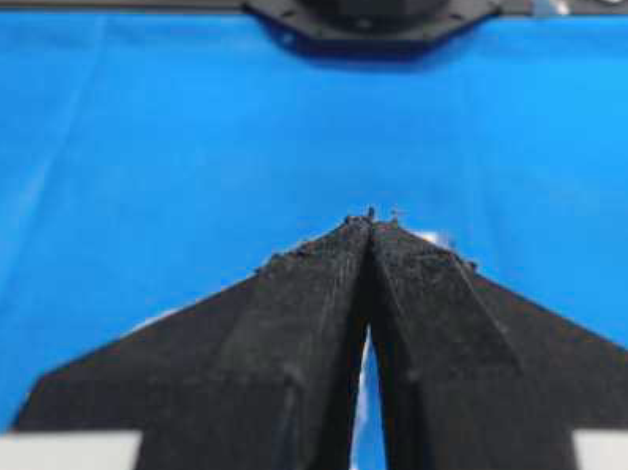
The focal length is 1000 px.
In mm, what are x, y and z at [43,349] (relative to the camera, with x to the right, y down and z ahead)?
(-31, 13, 115)

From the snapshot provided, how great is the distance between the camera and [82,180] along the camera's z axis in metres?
0.623

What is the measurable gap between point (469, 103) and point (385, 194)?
0.126 m

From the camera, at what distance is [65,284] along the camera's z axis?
0.416 feet

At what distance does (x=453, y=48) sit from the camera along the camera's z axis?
746 millimetres

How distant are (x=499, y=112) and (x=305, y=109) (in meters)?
0.133

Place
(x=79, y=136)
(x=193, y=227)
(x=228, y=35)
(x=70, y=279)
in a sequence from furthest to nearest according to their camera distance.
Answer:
(x=228, y=35) → (x=79, y=136) → (x=193, y=227) → (x=70, y=279)

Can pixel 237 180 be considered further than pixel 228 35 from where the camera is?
No

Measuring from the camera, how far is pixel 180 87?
71.1 centimetres

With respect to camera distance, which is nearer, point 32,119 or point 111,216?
point 111,216

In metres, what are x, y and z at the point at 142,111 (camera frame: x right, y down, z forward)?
(-0.117, -0.085, 0.688)

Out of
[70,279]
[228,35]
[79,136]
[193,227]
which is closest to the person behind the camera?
[70,279]

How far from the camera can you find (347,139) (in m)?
0.658

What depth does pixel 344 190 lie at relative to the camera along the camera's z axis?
0.613 metres

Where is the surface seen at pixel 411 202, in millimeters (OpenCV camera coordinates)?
(58, -19, 601)

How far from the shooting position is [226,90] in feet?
2.324

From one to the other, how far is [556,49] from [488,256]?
254mm

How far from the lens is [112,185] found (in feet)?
2.028

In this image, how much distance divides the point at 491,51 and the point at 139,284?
63.3 centimetres

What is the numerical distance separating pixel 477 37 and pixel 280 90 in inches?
6.35

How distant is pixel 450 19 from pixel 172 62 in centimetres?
20.9

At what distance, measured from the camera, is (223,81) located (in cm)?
71.8

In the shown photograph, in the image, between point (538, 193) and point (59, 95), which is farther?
point (59, 95)
